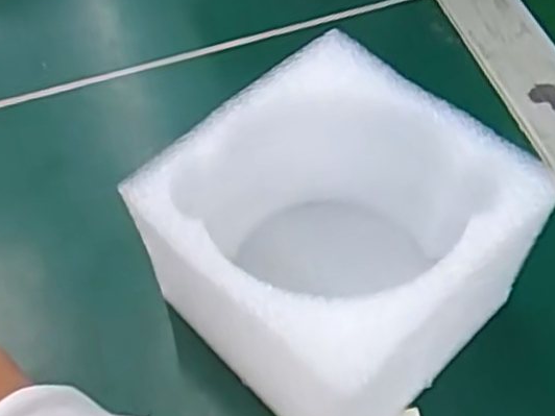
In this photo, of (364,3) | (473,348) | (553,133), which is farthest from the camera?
(364,3)

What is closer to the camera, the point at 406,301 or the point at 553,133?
the point at 406,301

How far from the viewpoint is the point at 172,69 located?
1.231 feet

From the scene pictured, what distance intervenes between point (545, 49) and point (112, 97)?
221 mm

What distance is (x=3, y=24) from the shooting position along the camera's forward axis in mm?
447

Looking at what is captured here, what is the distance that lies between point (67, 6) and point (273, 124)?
24.9 centimetres

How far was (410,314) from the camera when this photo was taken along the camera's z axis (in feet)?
0.690

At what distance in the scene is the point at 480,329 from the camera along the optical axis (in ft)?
0.975

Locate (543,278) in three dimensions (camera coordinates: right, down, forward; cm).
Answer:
(10.5, 2.8, 29.9)

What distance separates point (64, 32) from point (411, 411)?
1.026 feet

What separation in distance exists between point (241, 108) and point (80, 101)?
146 millimetres

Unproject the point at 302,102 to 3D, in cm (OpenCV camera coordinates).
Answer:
(0.8, -3.6, 25.2)

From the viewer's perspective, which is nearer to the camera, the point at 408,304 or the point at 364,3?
the point at 408,304

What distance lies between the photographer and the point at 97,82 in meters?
0.375

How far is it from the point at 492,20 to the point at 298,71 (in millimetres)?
179

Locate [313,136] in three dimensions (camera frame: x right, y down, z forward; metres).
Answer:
(0.013, -0.026, 0.264)

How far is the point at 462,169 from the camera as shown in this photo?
253 millimetres

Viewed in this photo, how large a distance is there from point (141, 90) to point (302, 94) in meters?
0.141

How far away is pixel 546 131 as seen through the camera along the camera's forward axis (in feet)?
1.155

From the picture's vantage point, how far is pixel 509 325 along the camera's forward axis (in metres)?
0.297

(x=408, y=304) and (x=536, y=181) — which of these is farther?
(x=536, y=181)

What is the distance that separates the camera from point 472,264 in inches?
8.61

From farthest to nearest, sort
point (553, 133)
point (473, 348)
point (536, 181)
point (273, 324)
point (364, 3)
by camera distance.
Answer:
point (364, 3) > point (553, 133) > point (473, 348) > point (536, 181) > point (273, 324)
